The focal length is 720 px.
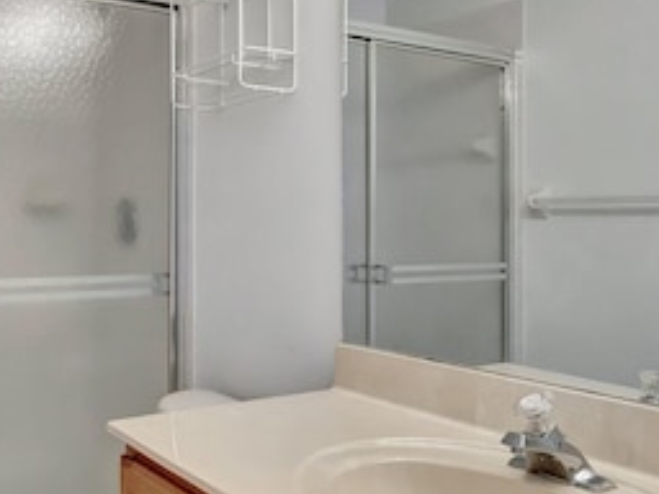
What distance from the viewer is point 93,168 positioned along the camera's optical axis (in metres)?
2.08

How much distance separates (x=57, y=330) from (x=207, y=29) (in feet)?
3.23

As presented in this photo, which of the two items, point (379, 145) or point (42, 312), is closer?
point (379, 145)

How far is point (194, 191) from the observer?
2.19 meters

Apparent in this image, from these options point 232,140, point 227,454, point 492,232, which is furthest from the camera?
point 232,140

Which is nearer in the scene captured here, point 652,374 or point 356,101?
point 652,374

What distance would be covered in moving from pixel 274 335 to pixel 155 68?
3.13 feet

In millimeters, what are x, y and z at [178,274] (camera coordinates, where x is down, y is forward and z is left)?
(82, 2228, 480)

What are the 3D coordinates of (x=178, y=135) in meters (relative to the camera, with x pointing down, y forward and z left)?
(-0.35, 2.21, 0.48)

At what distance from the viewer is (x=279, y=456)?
1128 millimetres

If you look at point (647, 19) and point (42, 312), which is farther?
point (42, 312)

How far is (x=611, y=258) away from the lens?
1.22 m

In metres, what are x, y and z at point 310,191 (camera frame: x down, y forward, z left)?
(-0.13, 1.71, 0.05)

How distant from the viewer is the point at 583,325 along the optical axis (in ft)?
4.10

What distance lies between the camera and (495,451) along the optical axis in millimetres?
1185

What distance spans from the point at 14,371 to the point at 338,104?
118 cm

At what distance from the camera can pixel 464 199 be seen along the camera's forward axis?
1443 mm

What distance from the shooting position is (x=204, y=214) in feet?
7.03

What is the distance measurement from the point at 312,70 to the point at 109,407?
46.5 inches

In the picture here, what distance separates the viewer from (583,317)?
1250 millimetres

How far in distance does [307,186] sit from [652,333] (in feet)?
2.70

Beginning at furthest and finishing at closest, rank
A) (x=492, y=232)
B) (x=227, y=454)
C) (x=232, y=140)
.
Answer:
(x=232, y=140) > (x=492, y=232) > (x=227, y=454)

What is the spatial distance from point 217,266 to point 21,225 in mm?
567
